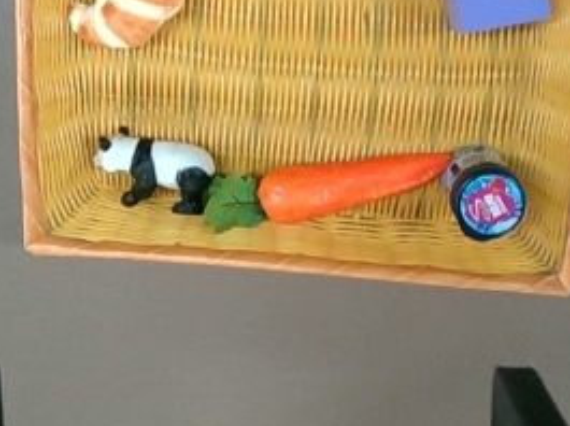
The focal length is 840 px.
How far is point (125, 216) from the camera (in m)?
0.626
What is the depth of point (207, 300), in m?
0.656
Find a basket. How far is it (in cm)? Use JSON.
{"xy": [308, 48], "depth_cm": 62.6}
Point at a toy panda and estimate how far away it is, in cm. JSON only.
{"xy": [155, 162], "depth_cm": 61.6}
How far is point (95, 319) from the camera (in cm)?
66.3
